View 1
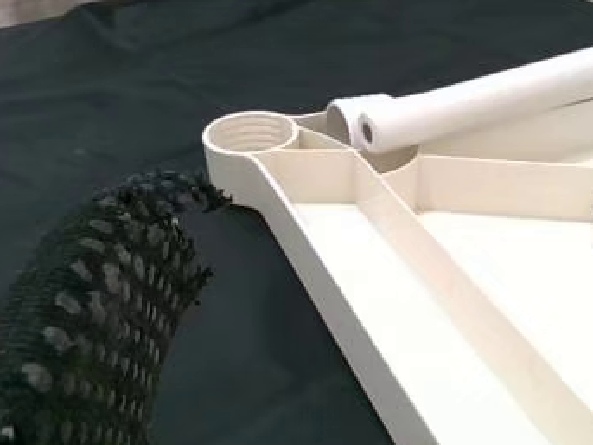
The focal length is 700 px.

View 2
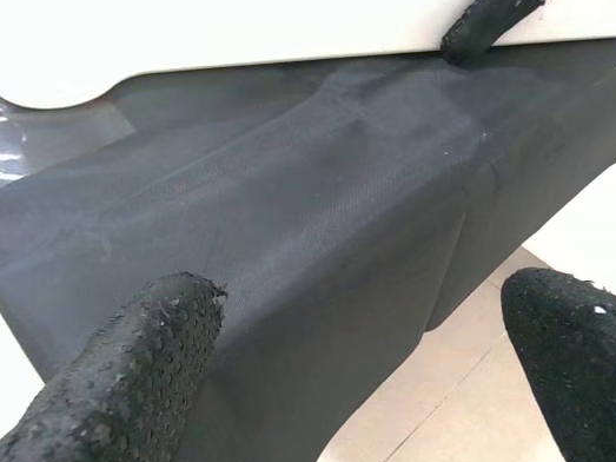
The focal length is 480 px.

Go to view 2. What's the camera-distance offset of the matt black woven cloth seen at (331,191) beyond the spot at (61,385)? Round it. 14 cm
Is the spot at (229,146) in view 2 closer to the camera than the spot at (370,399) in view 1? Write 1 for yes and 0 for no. 1
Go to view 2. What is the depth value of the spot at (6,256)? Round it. 17 cm
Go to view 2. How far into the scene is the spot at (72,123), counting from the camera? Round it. 21 cm
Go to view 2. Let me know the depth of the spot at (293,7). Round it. 22 cm
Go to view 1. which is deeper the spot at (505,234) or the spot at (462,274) the spot at (505,234)
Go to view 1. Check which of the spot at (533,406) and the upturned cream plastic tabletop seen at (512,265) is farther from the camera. the upturned cream plastic tabletop seen at (512,265)
